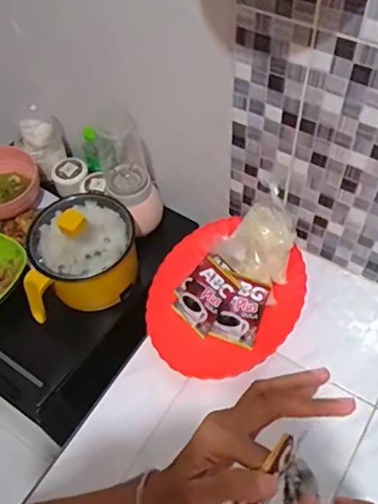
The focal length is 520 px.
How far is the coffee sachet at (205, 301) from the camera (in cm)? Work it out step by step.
Endpoints: (231, 275), (188, 323)
Actual size ≈ 10.0 cm
Apparent size = √((231 − 188)² + (323 − 275)²) = 64 px
Depth = focal length × actual size / apparent size = 520 × 10.0 / 64 = 81.2 cm
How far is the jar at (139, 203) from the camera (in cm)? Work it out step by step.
Endpoints: (115, 166), (157, 226)
Actual size ≈ 13.1 cm
Apparent size = √((157 − 115)² + (226 − 166)²) = 73 px
Depth = focal length × actual size / apparent size = 520 × 13.1 / 73 = 93.3 cm
